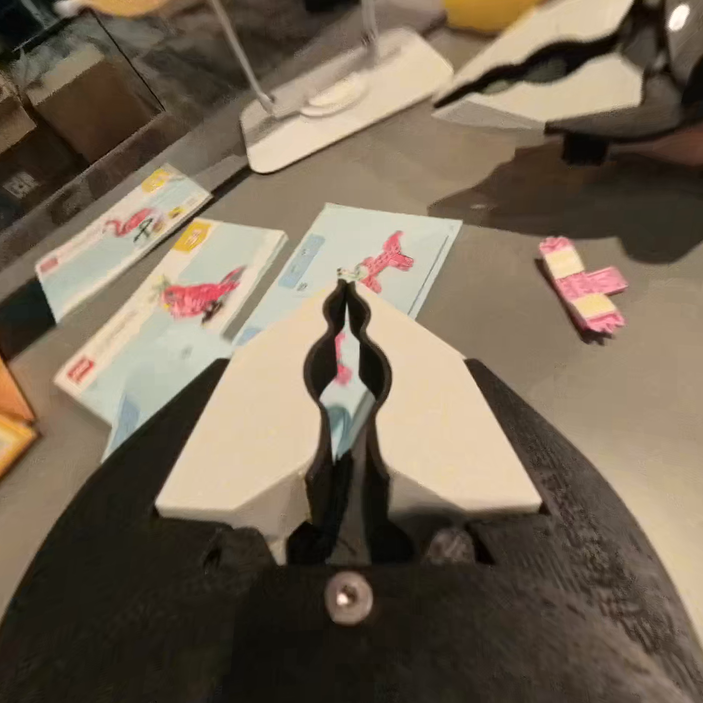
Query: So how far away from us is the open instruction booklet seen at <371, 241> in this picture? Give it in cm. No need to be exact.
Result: roughly 31 cm
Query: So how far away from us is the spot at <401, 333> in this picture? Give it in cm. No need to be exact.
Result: roughly 11 cm
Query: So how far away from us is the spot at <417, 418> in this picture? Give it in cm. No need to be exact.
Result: roughly 8 cm
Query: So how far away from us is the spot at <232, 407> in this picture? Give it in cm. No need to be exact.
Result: roughly 8 cm
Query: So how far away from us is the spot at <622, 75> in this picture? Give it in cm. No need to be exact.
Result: roughly 18 cm
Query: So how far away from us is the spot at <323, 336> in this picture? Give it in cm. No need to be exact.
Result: roughly 10 cm
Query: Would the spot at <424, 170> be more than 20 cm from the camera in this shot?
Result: yes
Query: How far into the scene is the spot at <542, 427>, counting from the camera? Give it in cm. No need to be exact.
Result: roughly 8 cm
